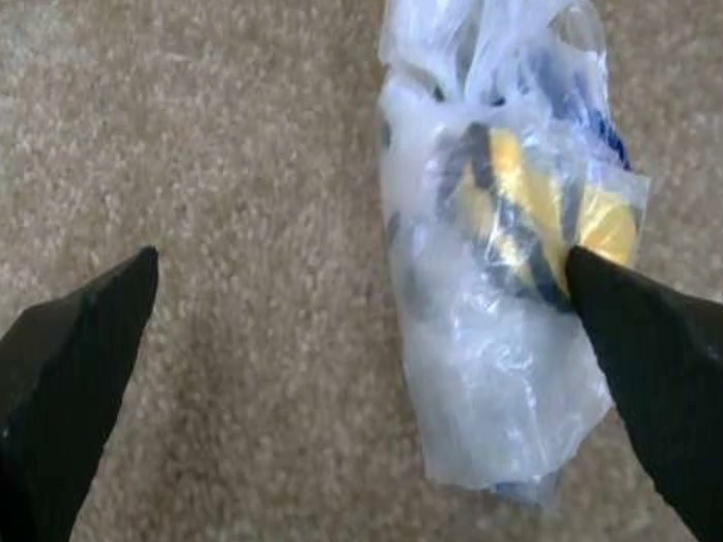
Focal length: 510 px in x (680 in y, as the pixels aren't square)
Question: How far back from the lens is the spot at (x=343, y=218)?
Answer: Approximately 6.5 in.

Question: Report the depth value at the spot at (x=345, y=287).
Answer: Approximately 6.2 in.

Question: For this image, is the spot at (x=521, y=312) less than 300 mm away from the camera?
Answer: Yes.

